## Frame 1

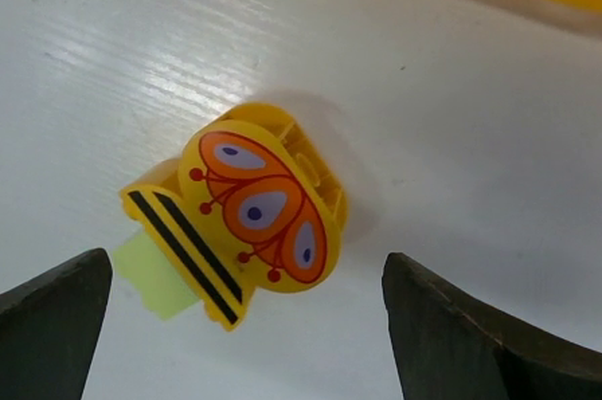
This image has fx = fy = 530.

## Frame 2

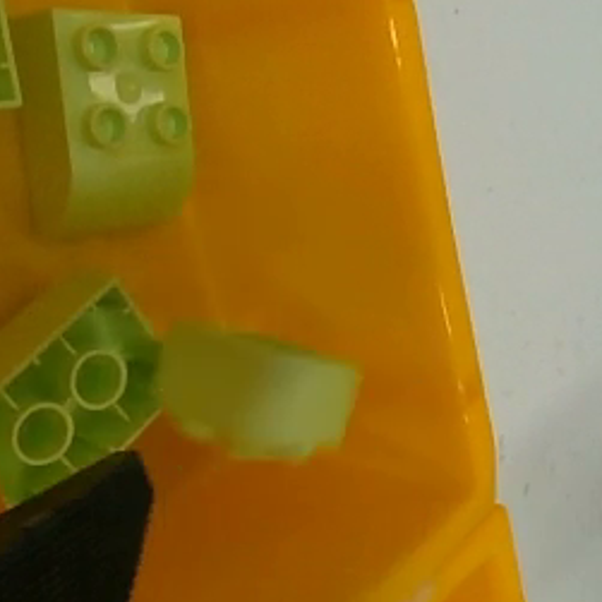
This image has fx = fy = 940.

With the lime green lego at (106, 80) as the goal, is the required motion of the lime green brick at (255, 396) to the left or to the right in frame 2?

left

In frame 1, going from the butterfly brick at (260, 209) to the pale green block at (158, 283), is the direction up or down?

down

